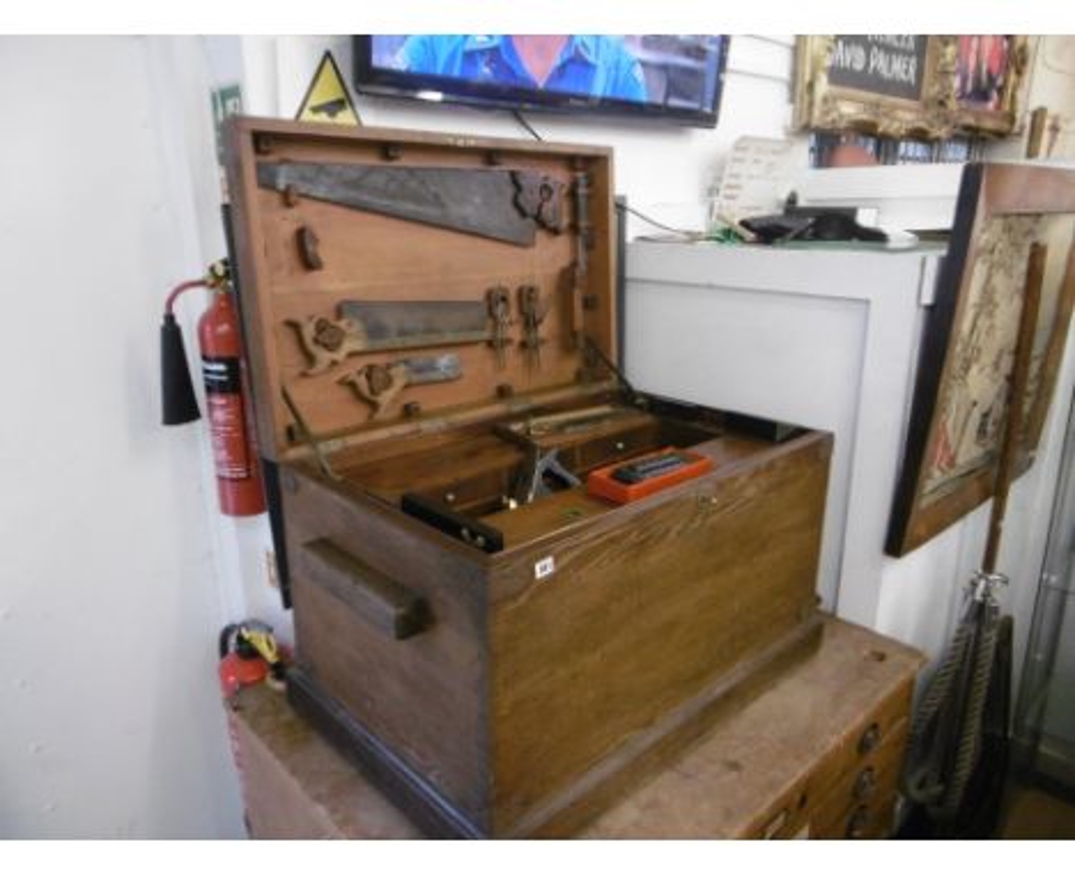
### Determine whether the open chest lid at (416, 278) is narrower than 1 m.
yep

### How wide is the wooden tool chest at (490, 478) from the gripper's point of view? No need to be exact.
The width of the wooden tool chest at (490, 478) is 1.0 m.

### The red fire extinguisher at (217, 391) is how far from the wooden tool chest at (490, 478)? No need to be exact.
A string stretched from the wooden tool chest at (490, 478) to the red fire extinguisher at (217, 391) would measure 0.6 m.

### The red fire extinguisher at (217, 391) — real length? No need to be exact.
At full length, the red fire extinguisher at (217, 391) measures close to 0.5 m.

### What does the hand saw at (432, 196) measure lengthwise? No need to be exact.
Judging from the image, the hand saw at (432, 196) is about 0.6 m long.

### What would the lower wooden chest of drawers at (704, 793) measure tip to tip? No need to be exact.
A ruler laid along the lower wooden chest of drawers at (704, 793) would read about 1.3 m.

